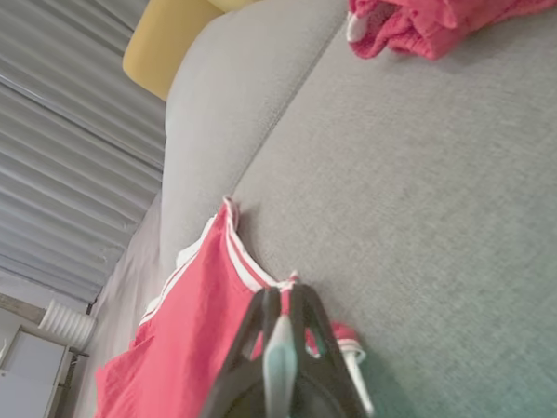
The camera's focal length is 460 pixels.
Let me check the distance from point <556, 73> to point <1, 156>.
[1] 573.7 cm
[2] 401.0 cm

[2] 401.0 cm

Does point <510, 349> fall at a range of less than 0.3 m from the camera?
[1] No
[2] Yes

[2] Yes

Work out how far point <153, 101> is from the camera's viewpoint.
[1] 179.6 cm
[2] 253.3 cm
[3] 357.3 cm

[3] 357.3 cm

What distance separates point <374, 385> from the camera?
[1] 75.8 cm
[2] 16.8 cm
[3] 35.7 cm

[2] 16.8 cm

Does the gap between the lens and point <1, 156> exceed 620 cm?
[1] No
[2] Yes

[1] No

